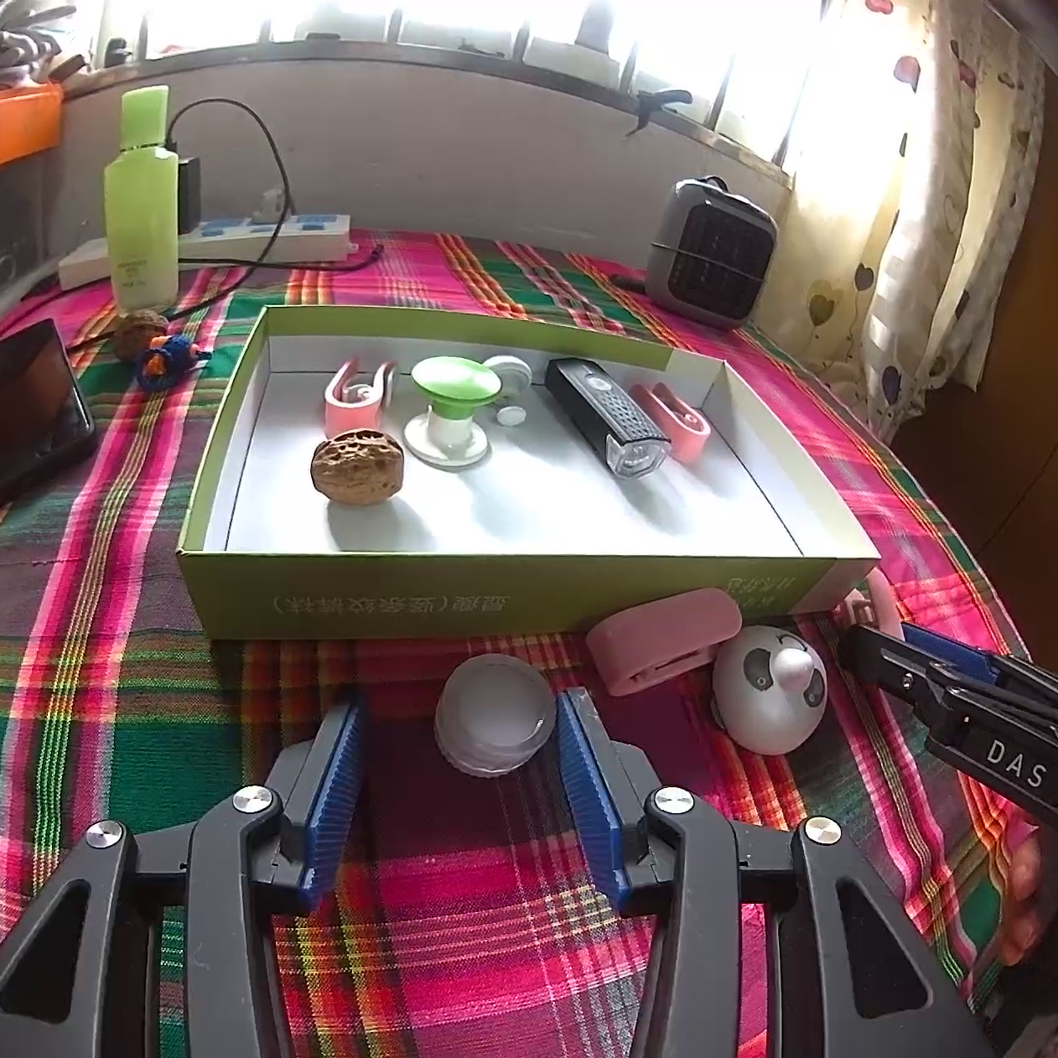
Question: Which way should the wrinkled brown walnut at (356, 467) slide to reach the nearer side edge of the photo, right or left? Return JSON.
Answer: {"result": "left"}

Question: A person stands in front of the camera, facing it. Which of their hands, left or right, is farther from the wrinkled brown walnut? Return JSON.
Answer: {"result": "left"}

